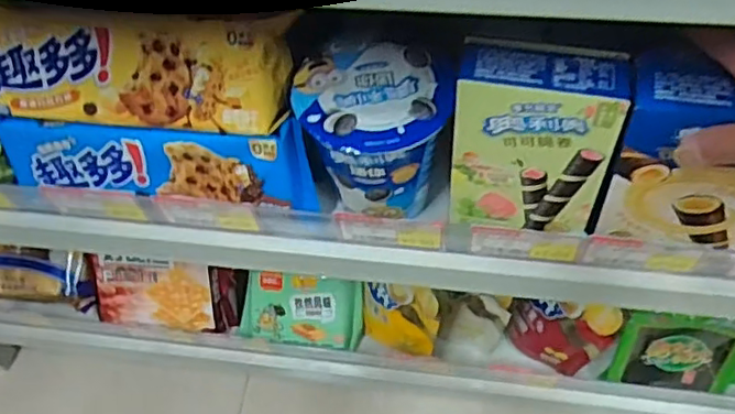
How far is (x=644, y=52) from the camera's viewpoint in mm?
357

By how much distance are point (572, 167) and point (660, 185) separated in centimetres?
4.9

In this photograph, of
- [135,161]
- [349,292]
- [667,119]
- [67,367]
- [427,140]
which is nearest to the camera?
[667,119]

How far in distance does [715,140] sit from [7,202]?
17.99 inches

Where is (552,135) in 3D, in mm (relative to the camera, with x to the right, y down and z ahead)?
(99, -38, 366)

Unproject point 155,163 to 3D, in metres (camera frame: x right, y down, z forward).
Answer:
(-0.142, -0.029, 0.460)

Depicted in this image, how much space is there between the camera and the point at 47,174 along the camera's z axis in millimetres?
483

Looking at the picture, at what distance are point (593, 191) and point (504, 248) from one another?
79mm

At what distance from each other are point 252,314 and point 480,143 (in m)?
0.401

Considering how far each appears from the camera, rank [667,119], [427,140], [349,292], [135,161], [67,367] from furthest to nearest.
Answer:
[67,367]
[349,292]
[135,161]
[427,140]
[667,119]

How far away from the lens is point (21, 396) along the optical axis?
83.2 cm

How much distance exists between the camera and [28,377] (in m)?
0.857

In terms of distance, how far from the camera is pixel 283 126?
0.437 meters

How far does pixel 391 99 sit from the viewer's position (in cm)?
40.3

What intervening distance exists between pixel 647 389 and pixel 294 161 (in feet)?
1.441

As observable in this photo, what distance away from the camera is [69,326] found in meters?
0.744

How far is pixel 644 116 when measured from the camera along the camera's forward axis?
342 millimetres

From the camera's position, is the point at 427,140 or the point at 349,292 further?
the point at 349,292

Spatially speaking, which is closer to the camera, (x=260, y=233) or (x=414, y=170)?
(x=414, y=170)

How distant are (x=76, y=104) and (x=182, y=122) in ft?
0.239

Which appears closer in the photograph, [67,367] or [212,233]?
[212,233]

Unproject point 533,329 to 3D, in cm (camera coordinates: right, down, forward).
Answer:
(16.2, 12.0, 67.0)

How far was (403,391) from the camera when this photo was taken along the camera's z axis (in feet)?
2.623
